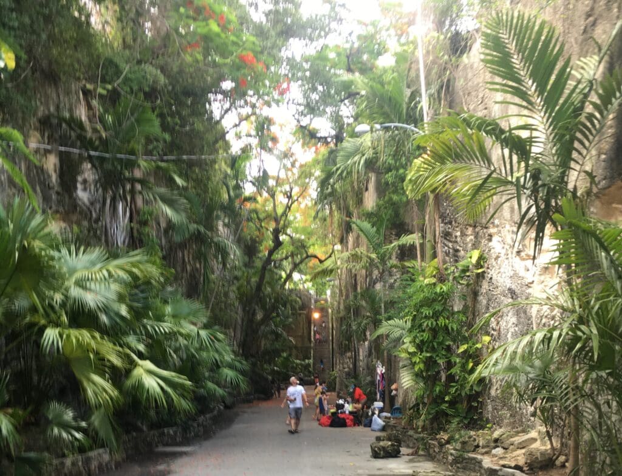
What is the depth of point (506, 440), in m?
11.234
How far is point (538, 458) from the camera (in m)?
9.297
